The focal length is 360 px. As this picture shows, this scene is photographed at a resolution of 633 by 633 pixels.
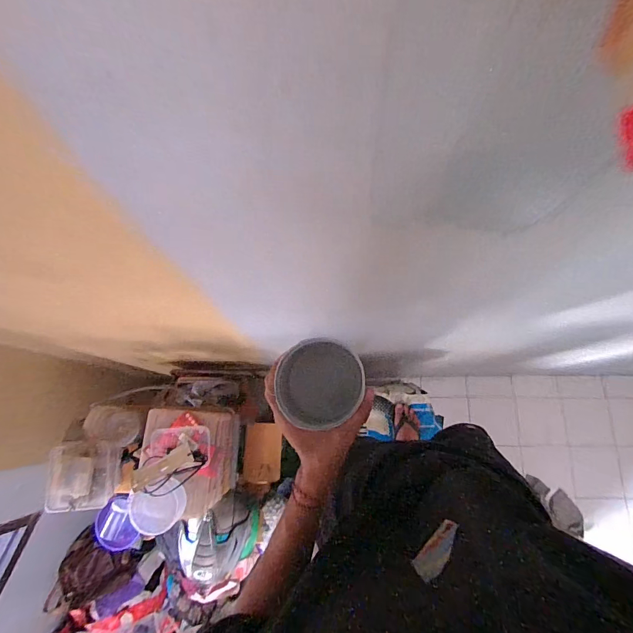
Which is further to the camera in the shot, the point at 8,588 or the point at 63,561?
the point at 63,561

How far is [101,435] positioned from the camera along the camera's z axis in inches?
47.88

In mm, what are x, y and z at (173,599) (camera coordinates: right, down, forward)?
(-681, 1346, 1723)

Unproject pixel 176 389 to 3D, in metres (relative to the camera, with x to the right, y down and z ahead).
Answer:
(-0.675, 0.353, 1.746)

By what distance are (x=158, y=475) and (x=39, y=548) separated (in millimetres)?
1134

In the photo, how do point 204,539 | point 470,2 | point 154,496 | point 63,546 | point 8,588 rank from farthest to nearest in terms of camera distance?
point 63,546, point 8,588, point 204,539, point 154,496, point 470,2

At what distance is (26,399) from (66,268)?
1.707 feet

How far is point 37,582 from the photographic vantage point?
1644 mm

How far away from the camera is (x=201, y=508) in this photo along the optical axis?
3.630 feet

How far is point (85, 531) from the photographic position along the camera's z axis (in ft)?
6.155

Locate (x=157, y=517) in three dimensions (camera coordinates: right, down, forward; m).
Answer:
(-0.448, 0.566, 1.018)

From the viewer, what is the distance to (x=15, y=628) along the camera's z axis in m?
1.569

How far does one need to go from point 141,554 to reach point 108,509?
22.19 inches

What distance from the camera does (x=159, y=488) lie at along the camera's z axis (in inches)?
39.73

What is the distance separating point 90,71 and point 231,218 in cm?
61.6

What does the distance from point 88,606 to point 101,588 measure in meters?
0.083

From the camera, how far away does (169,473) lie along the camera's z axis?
1.030 m

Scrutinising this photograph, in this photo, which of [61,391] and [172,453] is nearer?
[172,453]

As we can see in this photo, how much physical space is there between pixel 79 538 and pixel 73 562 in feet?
0.355

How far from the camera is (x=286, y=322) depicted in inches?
60.09

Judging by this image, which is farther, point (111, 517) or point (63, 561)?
point (63, 561)

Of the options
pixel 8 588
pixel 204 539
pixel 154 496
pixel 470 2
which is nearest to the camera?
pixel 470 2

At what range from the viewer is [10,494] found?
1.350 meters
